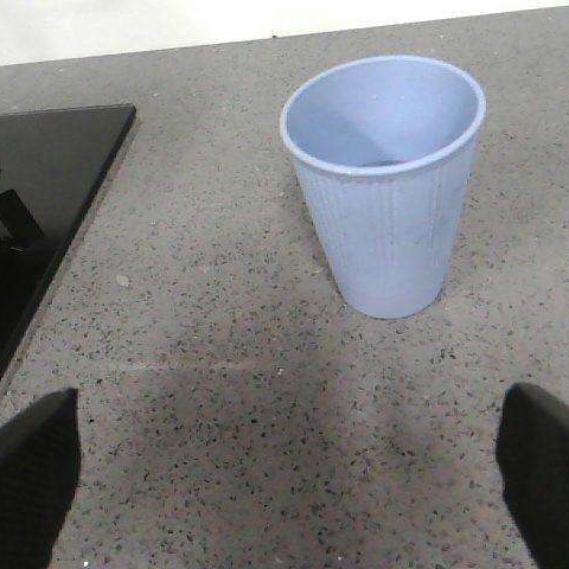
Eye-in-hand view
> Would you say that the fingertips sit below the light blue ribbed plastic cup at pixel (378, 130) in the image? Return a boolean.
True
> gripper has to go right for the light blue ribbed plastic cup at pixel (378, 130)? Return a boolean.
True
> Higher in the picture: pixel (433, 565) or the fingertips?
The fingertips
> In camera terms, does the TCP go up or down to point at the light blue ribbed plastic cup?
Up
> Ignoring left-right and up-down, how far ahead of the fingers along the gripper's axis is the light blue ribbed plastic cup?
187 millimeters
